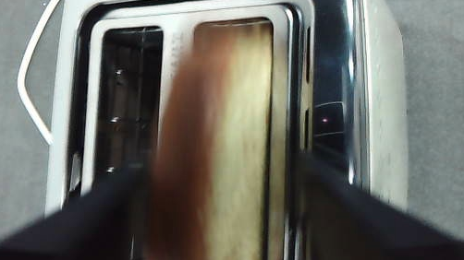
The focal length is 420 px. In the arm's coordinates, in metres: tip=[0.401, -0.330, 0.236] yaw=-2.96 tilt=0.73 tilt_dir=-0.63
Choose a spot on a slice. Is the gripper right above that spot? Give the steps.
Slice: pixel (217, 163)
Going straight down, the gripper lands at: (235, 163)
Gap right in the picture ~ -0.005 m
Gap up in the picture ~ 0.000 m
Picture right, in the arm's axes = (cos(yaw), sin(yaw)) = (cos(-2.96), sin(-2.96)) = (-0.984, -0.181)
Picture up, in the arm's axes = (-sin(yaw), cos(yaw)) = (0.181, -0.984)
Move = gap right * picture right + gap up * picture up = -0.005 * (-0.984, -0.181) + 0.000 * (0.181, -0.984) = (0.005, 0.001) m
Goal = tip + move = (0.401, -0.330) + (0.005, 0.001) = (0.406, -0.329) m
Distance to move = sqrt(0.005**2 + 0.001**2) = 0.005 m
Lined up (within 0.02 m)? 0.005 < 0.02, so yes
